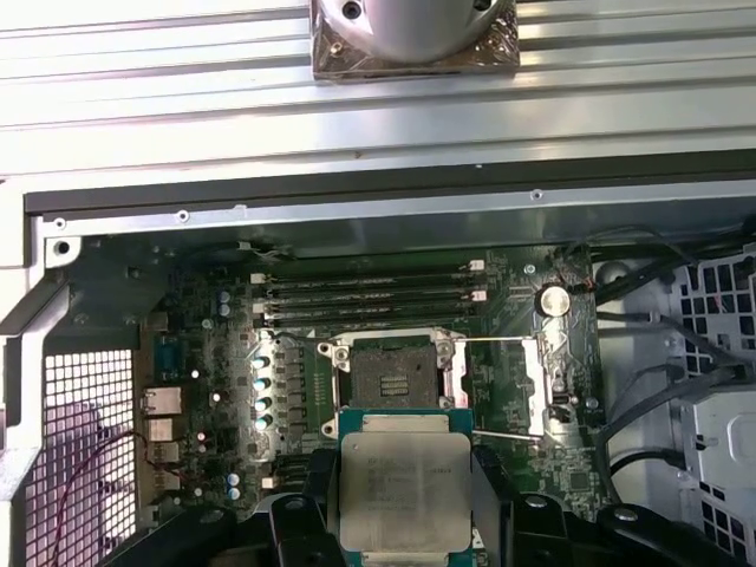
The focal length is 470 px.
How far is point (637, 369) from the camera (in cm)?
33.4
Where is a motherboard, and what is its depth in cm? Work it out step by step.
Location: (266, 345)
Opposite edges: (151, 383), (601, 383)
Size in the image = 601 - 151 = 450 px
True size ~ 30.5 cm
Distance from the camera = focal length * true size / size in the image = 470 * 30.5 / 450 = 31.9 cm
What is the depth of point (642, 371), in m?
0.33
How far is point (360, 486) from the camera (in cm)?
15.4
